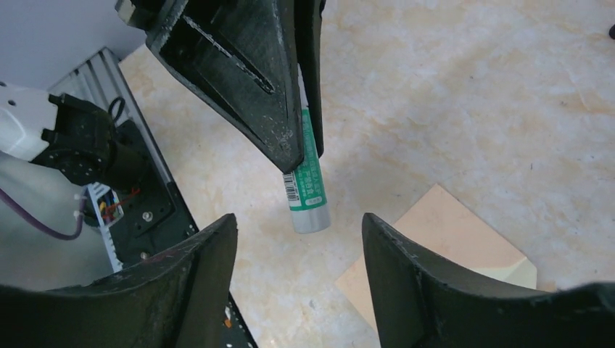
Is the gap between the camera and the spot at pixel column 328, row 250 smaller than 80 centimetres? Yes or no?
yes

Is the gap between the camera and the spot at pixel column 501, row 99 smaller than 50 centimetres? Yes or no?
yes

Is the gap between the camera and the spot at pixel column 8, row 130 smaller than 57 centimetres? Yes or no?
yes

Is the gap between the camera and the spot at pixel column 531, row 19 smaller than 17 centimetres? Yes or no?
no

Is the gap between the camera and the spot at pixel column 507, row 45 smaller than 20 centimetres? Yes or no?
no

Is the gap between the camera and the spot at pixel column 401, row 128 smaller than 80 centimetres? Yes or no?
yes

